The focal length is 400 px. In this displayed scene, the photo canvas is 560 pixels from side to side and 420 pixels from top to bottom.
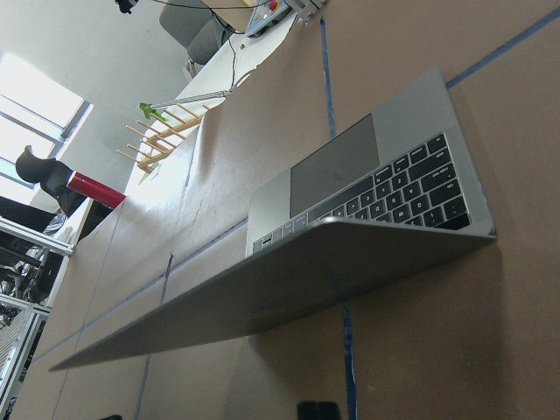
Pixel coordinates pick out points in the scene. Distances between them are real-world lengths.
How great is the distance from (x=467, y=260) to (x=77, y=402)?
2.628 feet

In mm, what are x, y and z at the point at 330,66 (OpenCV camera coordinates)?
(75, -216, 616)

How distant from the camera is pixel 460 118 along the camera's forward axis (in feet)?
1.245

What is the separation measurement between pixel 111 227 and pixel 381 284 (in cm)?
102.4

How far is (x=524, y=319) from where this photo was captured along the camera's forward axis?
0.867 feet

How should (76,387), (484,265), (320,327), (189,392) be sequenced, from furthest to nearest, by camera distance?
(76,387), (189,392), (320,327), (484,265)

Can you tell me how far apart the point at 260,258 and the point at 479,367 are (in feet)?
0.639

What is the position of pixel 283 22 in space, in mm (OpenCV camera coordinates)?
(8, -526, 1141)

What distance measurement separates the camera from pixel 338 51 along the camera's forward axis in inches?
24.36

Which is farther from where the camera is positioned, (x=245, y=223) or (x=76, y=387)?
(x=76, y=387)

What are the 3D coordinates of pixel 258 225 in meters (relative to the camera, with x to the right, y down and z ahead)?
(-0.031, 0.023, 0.554)

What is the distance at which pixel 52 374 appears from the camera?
0.987 metres

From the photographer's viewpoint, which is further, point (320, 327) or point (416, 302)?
point (320, 327)

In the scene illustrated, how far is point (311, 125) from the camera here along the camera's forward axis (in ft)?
1.903

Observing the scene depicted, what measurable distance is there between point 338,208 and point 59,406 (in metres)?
0.792

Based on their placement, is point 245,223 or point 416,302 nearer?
point 416,302

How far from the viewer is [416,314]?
32.5 centimetres

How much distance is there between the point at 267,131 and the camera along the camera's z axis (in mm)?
681

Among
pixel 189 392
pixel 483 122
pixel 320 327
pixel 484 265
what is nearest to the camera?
pixel 484 265

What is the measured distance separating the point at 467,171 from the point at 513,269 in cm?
9.2

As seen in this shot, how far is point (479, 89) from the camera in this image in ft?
1.239

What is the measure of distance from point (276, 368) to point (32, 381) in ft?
3.329

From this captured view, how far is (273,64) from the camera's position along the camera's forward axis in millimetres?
793
